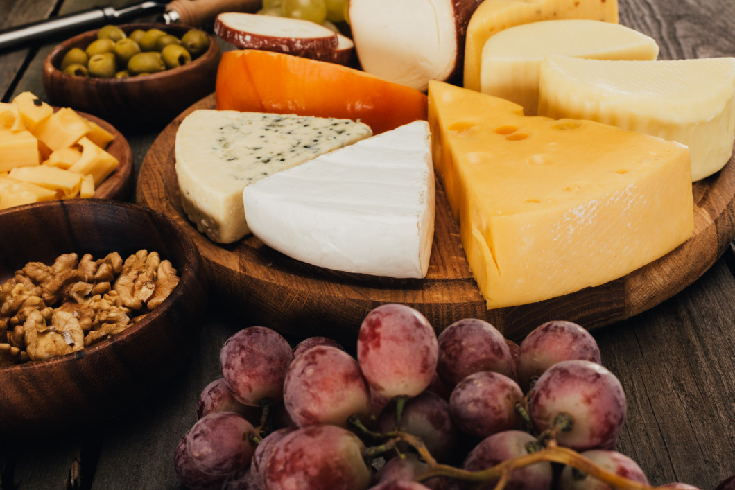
I need to know: is the cheese slice at (554,196) nearer the camera than the wooden bowl of green olive at (133,73) is?
Yep.
Report the depth value at the blue cheese wedge at (245,159).
~40.4 centimeters.
What depth does the camera see the white brie wedge at (353,206) at?
~35.0 centimeters.
What's the camera depth reading for the red grape at (396,351)?
~25.0 centimeters.
In terms of distance from the camera, does point (40,290) exceed the orange cheese wedge at (313,90)?
Nope.
Quick check: how far is the orange cheese wedge at (313,90) from the white brie wedge at (353,206)?
~11.4 centimeters.
